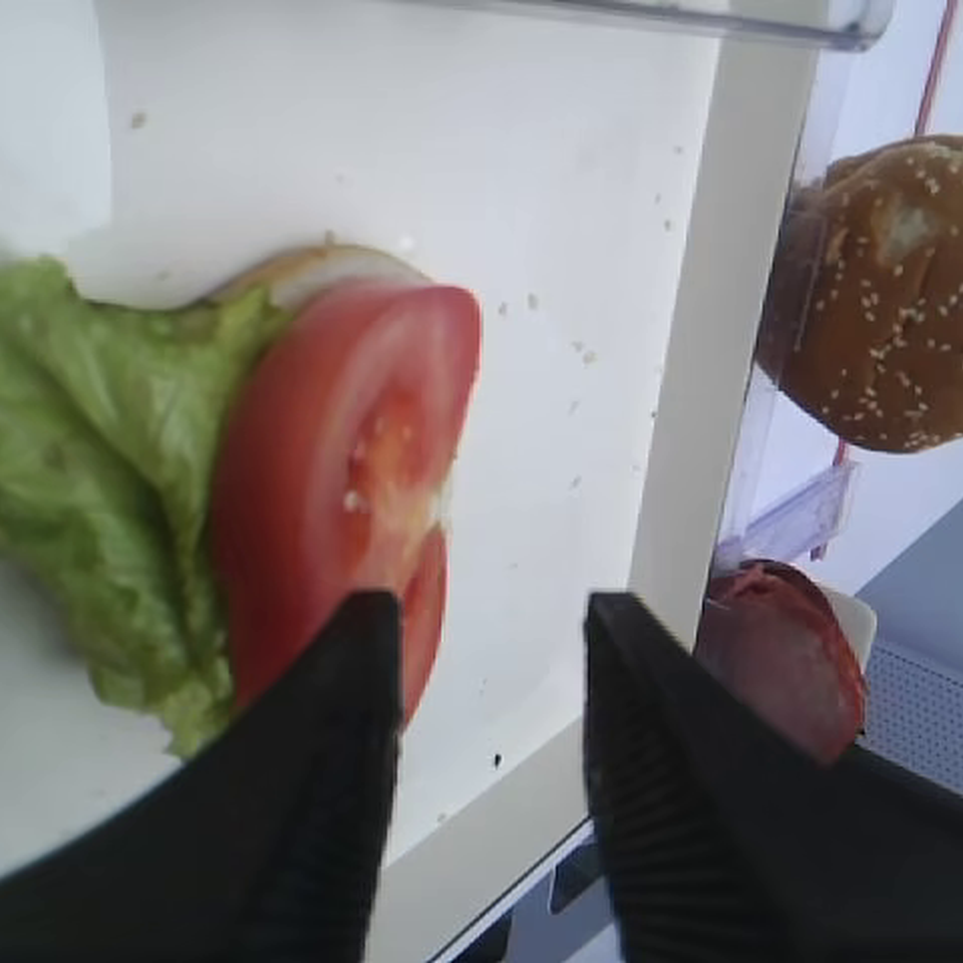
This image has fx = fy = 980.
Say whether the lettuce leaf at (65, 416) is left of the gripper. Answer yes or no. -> yes
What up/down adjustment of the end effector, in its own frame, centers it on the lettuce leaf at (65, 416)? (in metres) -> up by 0.022
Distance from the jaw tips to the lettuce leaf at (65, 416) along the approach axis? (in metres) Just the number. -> 0.027
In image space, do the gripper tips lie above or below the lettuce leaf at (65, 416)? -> below
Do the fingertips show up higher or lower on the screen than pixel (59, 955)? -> higher
